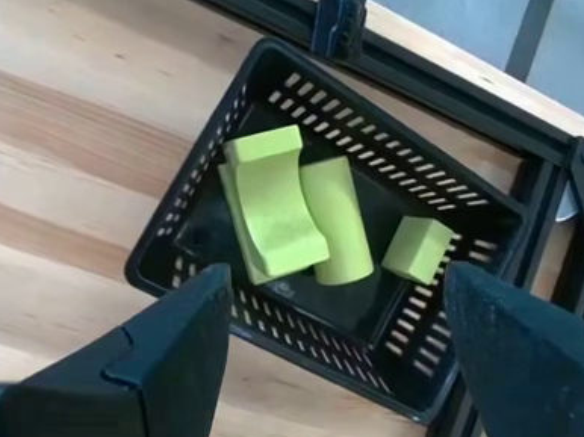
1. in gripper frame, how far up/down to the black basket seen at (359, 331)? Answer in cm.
Down: 10.8 centimetres.
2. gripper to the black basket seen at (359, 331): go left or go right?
Right.
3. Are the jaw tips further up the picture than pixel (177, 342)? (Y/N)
Y.
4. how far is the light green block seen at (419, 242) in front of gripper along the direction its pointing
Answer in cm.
13.4 centimetres.
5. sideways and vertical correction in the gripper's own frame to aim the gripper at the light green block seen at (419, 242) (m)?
Right: 0.053 metres, down: 0.054 metres.
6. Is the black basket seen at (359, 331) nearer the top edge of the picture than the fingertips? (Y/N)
N.
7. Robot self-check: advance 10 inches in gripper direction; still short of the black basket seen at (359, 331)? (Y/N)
N.
